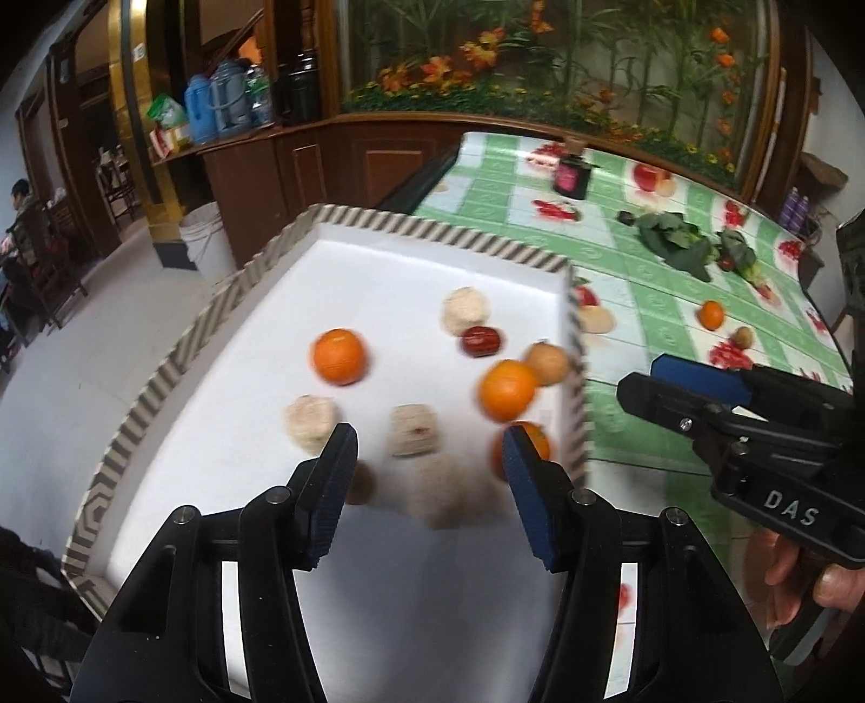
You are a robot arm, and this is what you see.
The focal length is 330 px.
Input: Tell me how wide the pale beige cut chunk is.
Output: Approx. 2.3 centimeters.
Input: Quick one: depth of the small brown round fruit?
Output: Approx. 15.3 centimeters.
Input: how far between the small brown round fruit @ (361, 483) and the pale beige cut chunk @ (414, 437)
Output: Approx. 3.7 centimeters.
